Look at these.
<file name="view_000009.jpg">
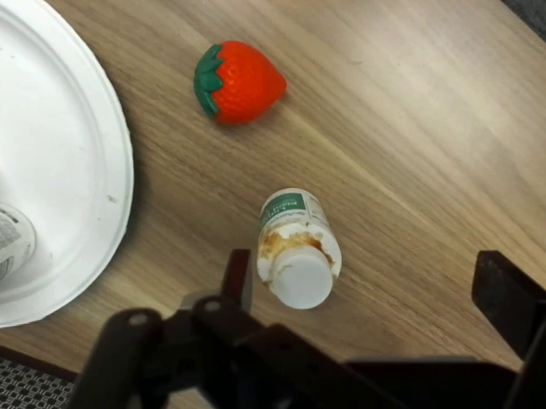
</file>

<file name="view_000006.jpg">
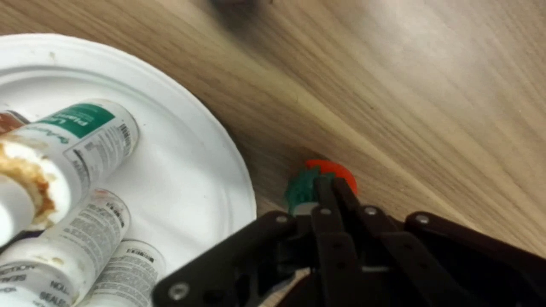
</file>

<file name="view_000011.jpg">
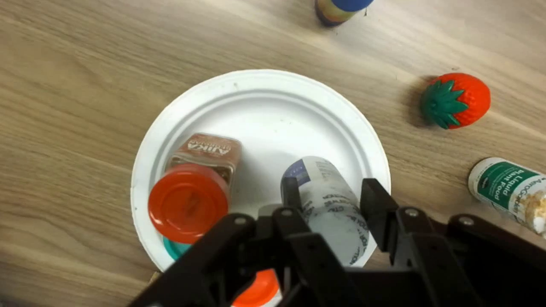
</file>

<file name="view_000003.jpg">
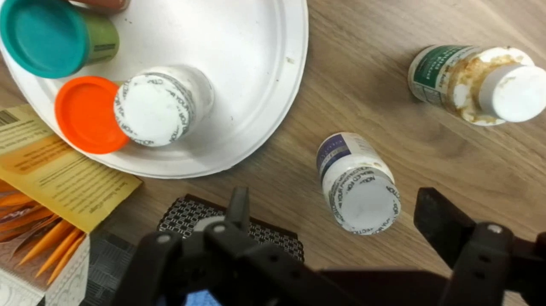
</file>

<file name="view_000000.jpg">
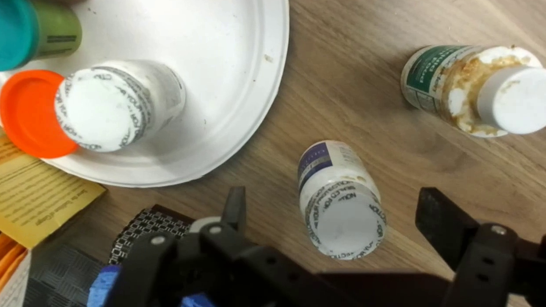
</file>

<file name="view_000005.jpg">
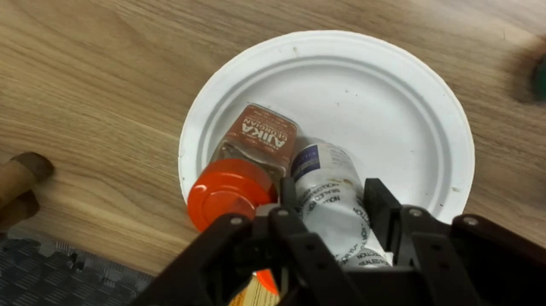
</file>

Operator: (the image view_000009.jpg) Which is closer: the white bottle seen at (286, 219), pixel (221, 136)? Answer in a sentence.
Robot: That would be the white bottle seen at (286, 219).
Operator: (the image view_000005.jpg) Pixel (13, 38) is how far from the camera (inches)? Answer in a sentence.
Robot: It's 10 in away.
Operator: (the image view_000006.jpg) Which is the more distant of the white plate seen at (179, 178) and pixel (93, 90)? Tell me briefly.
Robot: The white plate seen at (179, 178).
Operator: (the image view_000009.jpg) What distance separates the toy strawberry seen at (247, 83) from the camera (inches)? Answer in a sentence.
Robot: I'd say 8 in.
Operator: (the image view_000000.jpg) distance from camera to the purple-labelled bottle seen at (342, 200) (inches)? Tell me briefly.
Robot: Roughly 6 in from the viewpoint.
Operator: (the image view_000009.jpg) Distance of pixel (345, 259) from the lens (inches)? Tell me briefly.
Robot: 11 in or so.
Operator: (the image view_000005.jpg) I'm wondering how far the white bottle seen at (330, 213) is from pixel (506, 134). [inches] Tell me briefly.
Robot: Close to 6 in.
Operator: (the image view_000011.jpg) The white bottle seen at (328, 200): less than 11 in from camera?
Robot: Yes.
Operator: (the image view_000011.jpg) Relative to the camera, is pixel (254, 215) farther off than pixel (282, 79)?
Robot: Yes.
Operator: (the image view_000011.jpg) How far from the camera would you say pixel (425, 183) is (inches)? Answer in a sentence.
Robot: It's roughly 11 in from the lens.
